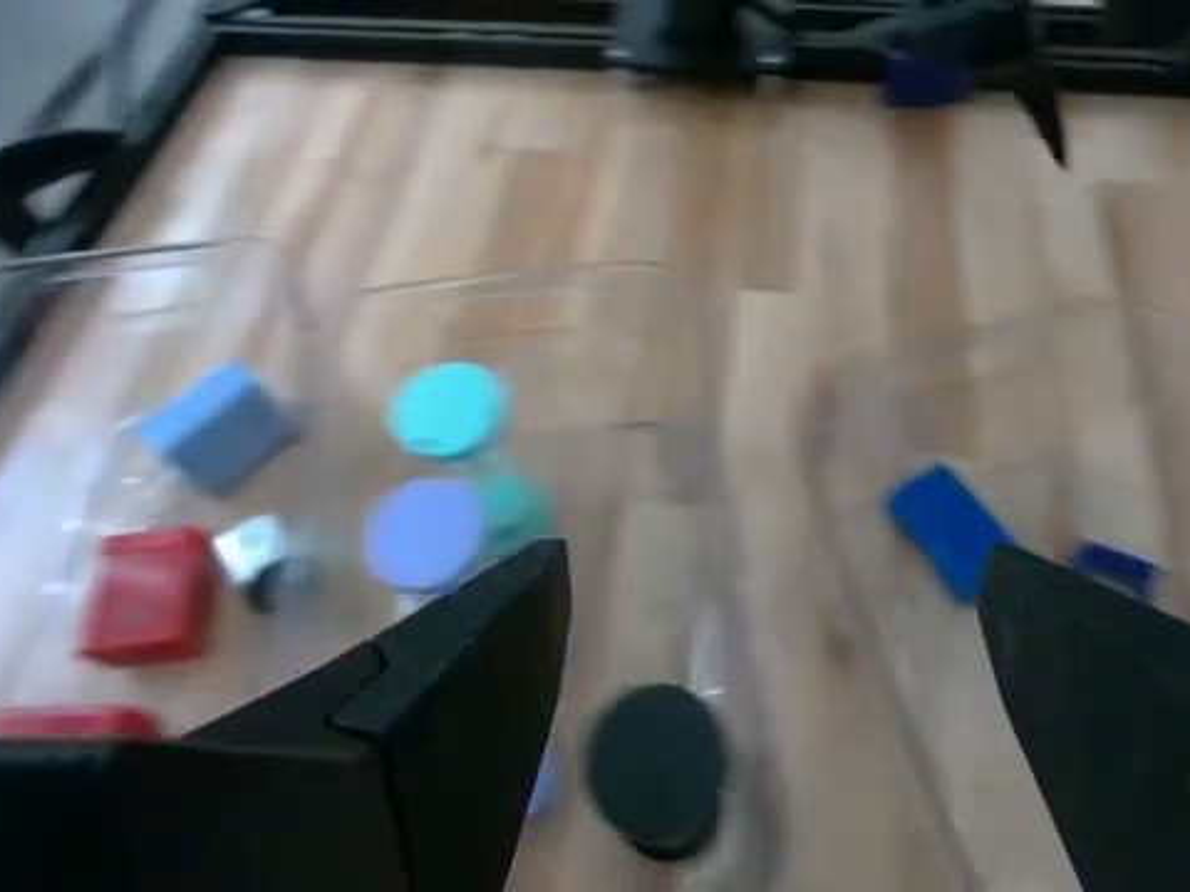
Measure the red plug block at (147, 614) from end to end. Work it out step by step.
Actual size ≈ 6.0 cm
Endpoints: (147, 531), (147, 662)
Apparent size = 662 - 531 = 131 px
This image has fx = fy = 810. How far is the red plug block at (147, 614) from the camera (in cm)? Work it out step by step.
Depth = focal length * actual size / apparent size = 810 * 6.0 / 131 = 37.1 cm
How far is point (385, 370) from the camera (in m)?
0.46
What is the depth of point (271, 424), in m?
0.41
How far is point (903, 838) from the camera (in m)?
0.33
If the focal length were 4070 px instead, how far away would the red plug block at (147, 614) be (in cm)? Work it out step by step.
Depth = focal length * actual size / apparent size = 4070 * 6.0 / 131 = 186.4 cm
